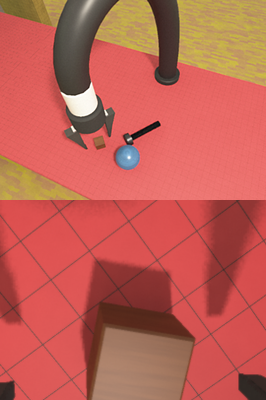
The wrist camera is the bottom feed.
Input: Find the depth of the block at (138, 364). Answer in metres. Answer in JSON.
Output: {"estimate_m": 0.101}
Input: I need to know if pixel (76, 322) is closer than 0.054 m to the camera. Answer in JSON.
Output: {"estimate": false}
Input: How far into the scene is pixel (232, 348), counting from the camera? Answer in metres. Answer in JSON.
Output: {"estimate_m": 0.135}
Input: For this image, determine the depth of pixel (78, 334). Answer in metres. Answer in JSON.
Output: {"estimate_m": 0.125}
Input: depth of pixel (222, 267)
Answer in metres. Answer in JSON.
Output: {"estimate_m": 0.127}
